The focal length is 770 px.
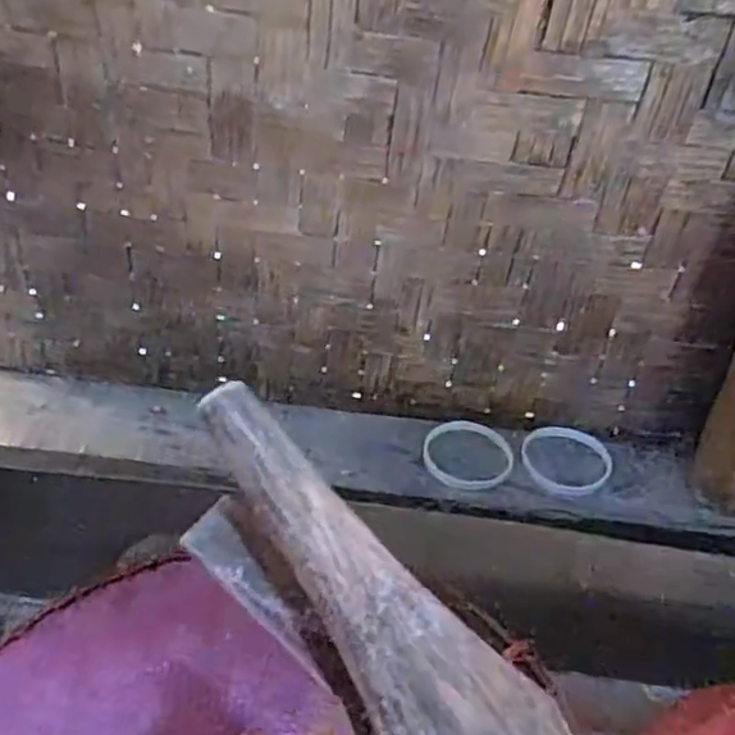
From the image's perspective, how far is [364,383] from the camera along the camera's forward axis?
0.808 meters

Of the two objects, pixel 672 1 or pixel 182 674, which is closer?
pixel 182 674

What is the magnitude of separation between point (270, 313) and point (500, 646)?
38.9 centimetres

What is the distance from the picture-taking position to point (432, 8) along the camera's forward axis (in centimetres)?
53.7

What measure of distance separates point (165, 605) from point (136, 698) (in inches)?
2.45

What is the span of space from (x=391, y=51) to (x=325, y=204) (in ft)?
0.469

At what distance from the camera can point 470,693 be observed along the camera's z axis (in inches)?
10.30

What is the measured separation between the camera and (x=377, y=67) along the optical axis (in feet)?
1.871

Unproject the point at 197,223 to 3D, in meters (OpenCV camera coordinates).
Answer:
(-0.151, -0.128, 0.689)

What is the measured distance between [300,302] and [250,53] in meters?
0.241

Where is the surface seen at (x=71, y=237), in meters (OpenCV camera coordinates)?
(-0.275, -0.121, 0.719)

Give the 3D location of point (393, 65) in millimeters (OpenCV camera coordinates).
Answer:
(19, -221, 568)

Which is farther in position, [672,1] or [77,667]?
[672,1]

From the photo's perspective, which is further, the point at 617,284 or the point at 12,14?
the point at 617,284

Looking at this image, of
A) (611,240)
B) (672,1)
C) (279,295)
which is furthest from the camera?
(279,295)

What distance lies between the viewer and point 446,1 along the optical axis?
0.534m

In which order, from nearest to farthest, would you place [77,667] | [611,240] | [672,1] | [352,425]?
[77,667]
[672,1]
[611,240]
[352,425]

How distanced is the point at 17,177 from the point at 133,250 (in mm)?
115

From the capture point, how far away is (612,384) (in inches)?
30.51

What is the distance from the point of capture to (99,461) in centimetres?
75.9

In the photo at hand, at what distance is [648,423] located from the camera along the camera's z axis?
799 mm

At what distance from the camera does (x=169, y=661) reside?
472 mm

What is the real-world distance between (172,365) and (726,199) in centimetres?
54.7
